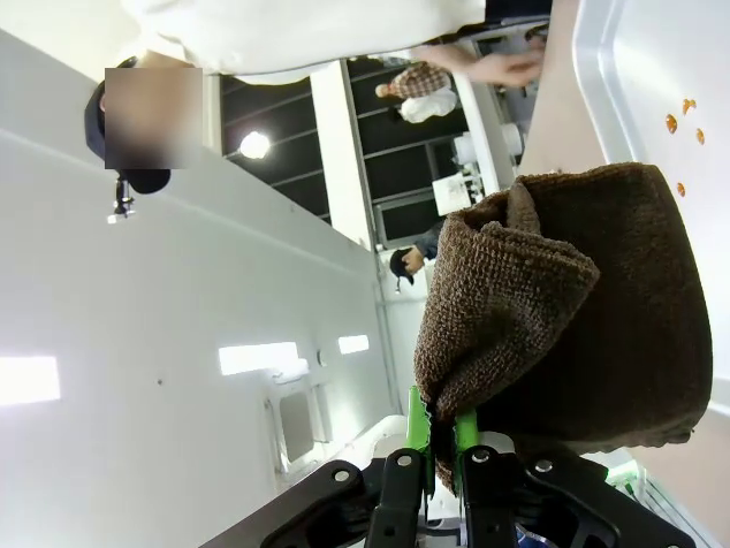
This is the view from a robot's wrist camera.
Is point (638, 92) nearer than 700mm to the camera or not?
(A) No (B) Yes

B

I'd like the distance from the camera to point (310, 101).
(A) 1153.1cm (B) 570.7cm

B

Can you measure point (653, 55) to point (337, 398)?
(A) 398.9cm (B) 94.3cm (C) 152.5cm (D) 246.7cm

A

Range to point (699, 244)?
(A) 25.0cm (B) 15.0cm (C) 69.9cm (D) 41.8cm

A

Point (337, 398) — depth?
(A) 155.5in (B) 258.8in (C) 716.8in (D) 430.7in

A

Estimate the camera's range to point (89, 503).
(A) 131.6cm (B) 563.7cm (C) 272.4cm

A

